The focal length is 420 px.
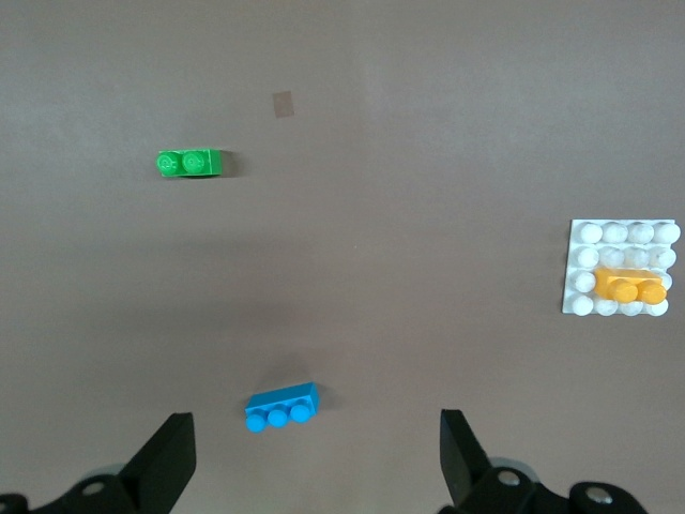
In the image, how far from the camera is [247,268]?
56.2 cm

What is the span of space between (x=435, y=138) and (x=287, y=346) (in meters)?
0.34

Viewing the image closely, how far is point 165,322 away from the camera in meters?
0.58

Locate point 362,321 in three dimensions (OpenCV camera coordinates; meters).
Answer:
(0.023, 0.083, 0.572)

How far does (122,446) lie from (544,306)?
2.145 ft

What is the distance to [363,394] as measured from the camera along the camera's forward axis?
59.6cm

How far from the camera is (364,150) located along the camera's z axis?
0.52m

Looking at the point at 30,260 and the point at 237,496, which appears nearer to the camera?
the point at 30,260

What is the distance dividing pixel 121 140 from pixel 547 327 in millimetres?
618

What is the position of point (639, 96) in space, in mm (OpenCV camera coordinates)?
(356, -199, 498)

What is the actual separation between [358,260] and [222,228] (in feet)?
0.61

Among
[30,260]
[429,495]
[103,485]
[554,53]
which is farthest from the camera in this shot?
[429,495]

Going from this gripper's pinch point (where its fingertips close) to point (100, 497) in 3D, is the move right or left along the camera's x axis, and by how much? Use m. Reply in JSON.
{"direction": "left", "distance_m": 0.049}

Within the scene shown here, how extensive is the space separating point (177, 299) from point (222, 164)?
197 mm

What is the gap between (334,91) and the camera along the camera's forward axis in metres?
0.51

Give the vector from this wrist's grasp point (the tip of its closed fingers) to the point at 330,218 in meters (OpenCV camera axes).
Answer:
(-0.010, -0.118, 0.379)

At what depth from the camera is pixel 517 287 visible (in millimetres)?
554

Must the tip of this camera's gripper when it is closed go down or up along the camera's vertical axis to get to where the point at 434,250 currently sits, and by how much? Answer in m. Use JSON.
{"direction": "up", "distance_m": 0.078}

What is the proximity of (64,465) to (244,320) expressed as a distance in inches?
15.12

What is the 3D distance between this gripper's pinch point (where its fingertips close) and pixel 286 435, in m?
0.50

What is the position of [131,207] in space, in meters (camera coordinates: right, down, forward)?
(-0.286, -0.073, 0.549)

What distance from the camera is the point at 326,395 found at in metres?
0.60

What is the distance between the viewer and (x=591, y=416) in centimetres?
59.1

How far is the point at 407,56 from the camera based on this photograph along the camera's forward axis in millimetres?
497

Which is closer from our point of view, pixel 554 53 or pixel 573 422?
pixel 554 53

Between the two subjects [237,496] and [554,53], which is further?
[237,496]

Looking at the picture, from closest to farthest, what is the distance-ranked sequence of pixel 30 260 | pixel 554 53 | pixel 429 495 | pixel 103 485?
pixel 103 485 → pixel 554 53 → pixel 30 260 → pixel 429 495
